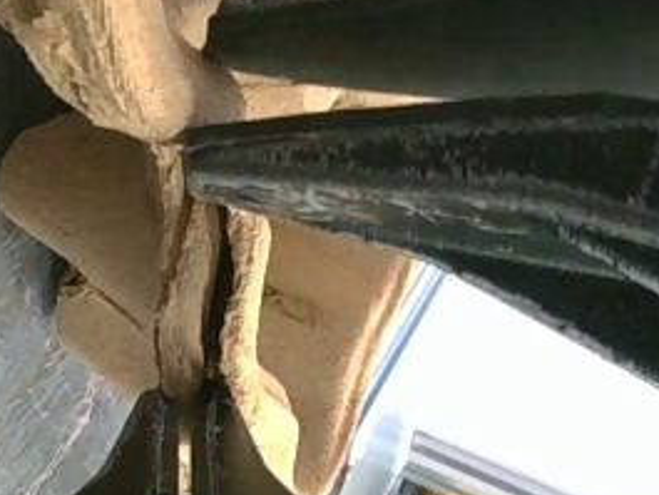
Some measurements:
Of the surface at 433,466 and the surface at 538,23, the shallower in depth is the surface at 538,23.
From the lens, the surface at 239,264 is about 133 millimeters away.
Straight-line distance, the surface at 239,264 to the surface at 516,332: 648 millimeters.
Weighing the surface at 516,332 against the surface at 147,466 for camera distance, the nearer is the surface at 147,466.
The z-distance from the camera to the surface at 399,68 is 110 millimeters.
